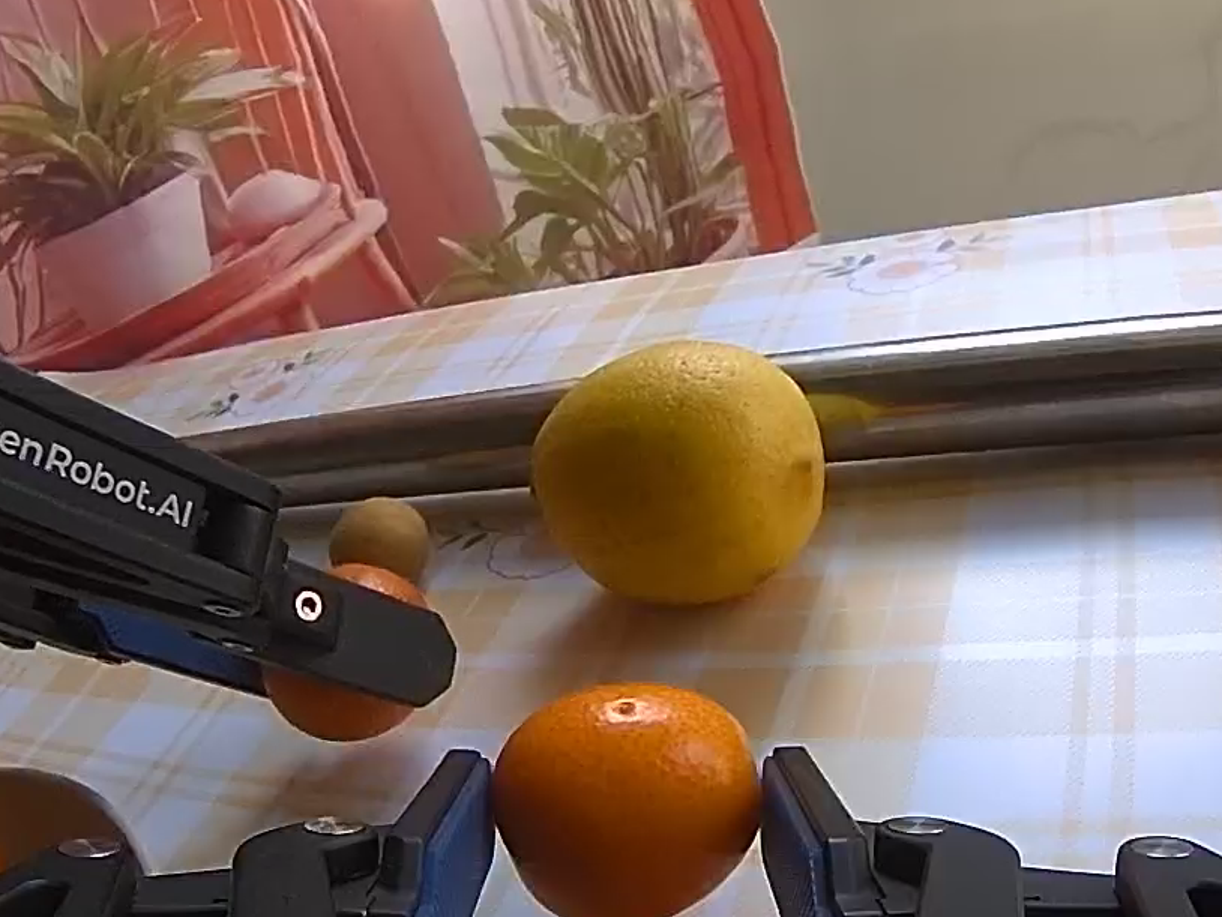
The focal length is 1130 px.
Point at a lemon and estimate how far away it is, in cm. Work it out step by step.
Position in the image: (674, 470)
Opposite edges: (532, 472), (823, 472)
Apparent span = 823 - 532 = 291 px
Physical span ≈ 6.2 cm
Depth = focal length · physical span / apparent span = 1130 · 6.2 / 291 = 24.1 cm
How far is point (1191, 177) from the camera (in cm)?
118.1
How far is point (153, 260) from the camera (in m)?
0.808
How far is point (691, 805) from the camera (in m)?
0.126
